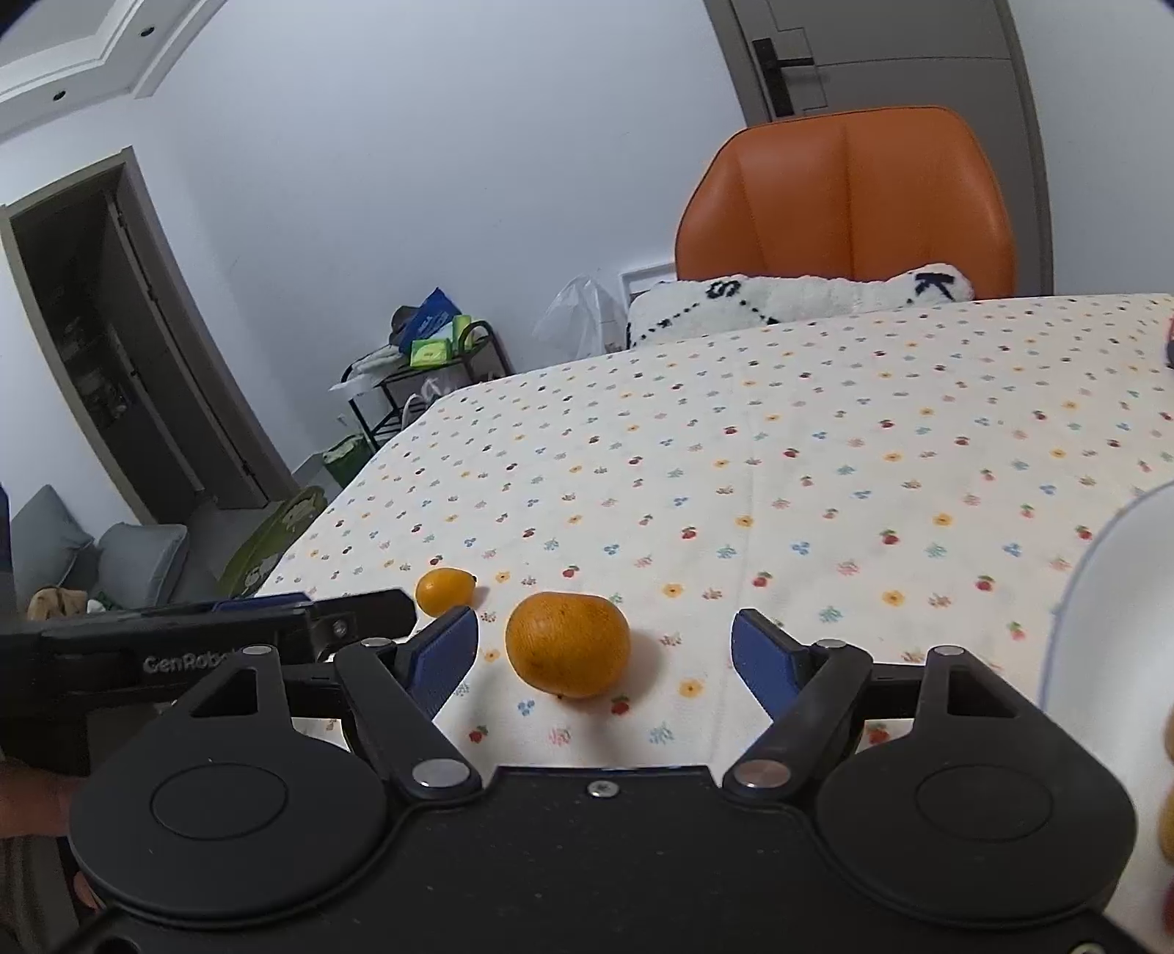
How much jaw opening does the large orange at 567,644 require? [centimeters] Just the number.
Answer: 4.4
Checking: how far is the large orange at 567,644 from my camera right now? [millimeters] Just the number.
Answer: 172
